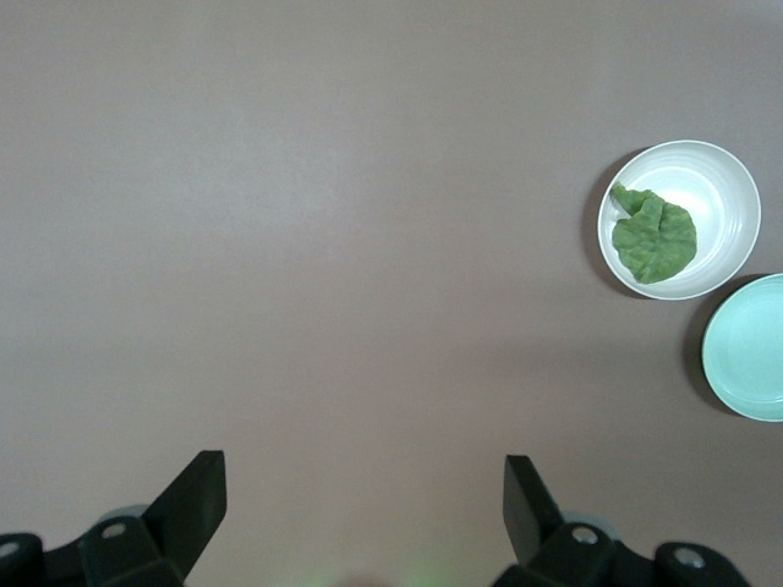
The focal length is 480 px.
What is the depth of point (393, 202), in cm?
62.5
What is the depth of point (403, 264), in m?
0.64
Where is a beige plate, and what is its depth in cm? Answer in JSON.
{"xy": [723, 185], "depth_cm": 58.9}
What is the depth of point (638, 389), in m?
0.65
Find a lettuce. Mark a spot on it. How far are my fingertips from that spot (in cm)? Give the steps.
Where the fingertips would meet: pixel (365, 477), depth ~ 16.4 cm
Lettuce: pixel (656, 236), depth ~ 59.9 cm
Ahead = object depth - fingertip depth = 59.9 - 16.4 = 43.5 cm
Right of the fingertips ~ 34.2 cm
Down from the fingertips ~ -14.1 cm
Straight-line distance = sqrt(ahead**2 + right**2 + down**2) = sqrt(43.5**2 + 34.2**2 + (-14.1)**2) = 57.1 cm
